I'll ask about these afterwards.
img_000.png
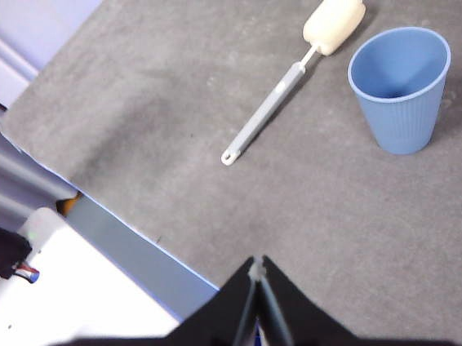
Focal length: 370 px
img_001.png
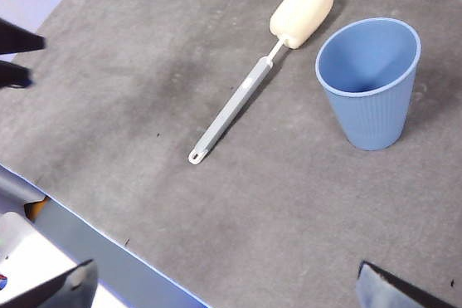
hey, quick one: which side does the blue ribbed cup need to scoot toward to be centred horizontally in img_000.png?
left

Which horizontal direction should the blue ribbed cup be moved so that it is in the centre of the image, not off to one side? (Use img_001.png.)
left

